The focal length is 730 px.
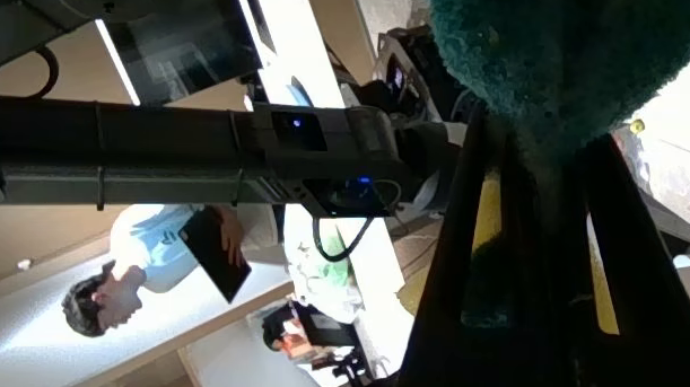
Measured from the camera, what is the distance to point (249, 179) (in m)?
0.56

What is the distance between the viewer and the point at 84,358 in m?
3.41

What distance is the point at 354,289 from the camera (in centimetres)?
176.9

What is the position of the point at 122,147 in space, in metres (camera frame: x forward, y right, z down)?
(0.515, -0.146, -0.032)

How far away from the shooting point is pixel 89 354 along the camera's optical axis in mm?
3407

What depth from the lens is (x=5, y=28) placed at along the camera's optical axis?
440mm

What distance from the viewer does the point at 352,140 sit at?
60.5 cm

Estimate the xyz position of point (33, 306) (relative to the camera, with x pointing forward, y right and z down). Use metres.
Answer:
(3.444, -1.322, 0.477)

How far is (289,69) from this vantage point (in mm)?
1471

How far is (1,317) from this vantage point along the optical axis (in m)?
3.42

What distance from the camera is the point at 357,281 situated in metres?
1.77

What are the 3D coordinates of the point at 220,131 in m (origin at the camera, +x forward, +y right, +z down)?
(0.553, -0.088, -0.047)
